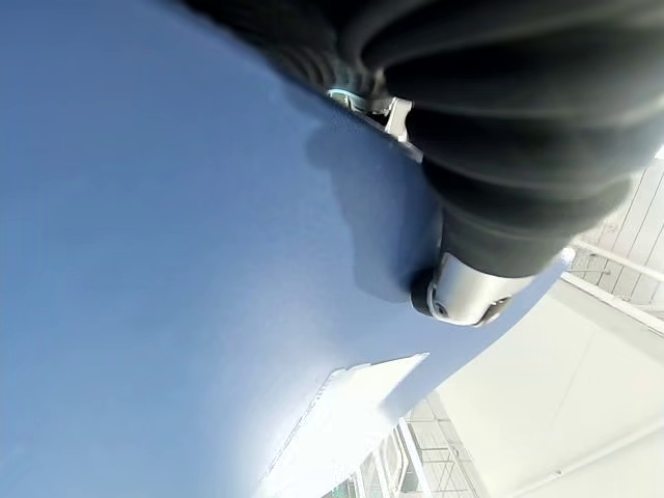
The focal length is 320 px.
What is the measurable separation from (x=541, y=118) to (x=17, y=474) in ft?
0.501

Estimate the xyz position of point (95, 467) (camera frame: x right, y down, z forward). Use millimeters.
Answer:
(-80, 66, 106)

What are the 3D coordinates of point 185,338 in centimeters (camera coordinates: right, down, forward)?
(-4.3, 2.0, 9.0)

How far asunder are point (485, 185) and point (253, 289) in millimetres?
64

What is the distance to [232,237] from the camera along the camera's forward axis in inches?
3.05

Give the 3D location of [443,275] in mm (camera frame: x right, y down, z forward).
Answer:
(32, 3, 100)

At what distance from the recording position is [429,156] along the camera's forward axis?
2.83 inches

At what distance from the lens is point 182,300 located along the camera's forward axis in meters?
0.082

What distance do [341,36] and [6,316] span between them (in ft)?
0.277

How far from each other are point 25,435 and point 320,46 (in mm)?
119

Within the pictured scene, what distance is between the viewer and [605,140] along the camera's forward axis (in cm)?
5.2

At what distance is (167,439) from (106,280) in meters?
0.074

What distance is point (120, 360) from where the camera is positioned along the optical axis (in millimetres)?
84

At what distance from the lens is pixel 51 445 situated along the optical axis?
0.090 metres

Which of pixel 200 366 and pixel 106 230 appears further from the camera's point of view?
pixel 200 366

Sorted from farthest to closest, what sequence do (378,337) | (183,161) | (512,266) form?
(378,337), (512,266), (183,161)

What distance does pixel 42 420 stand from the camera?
8.3 centimetres

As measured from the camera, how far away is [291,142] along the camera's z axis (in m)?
0.071

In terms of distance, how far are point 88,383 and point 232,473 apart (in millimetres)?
102

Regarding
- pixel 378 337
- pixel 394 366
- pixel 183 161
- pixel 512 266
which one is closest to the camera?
pixel 183 161

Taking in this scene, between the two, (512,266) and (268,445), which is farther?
(268,445)

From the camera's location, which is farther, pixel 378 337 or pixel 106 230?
pixel 378 337

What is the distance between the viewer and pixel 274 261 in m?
0.088
